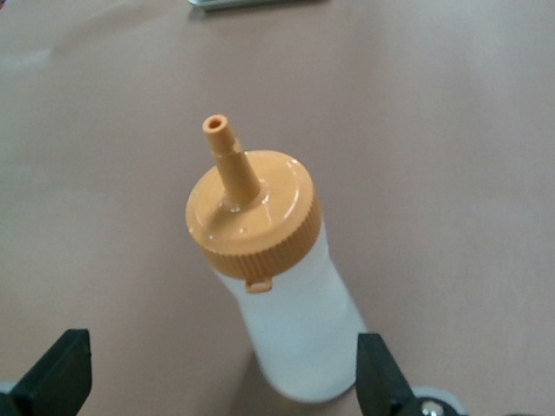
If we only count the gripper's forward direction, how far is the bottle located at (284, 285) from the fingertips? 1.9cm
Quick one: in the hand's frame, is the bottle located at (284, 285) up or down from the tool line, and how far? 1.4cm up
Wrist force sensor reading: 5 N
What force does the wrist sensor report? 5 N
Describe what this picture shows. A white squeeze bottle with an orange-yellow nozzle cap stands on a plain brownish surface, with two dark gripper fingers at the bottom of the view.
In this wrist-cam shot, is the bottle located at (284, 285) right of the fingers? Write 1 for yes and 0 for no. 1
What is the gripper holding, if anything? Nothing
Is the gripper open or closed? The gripper is open.
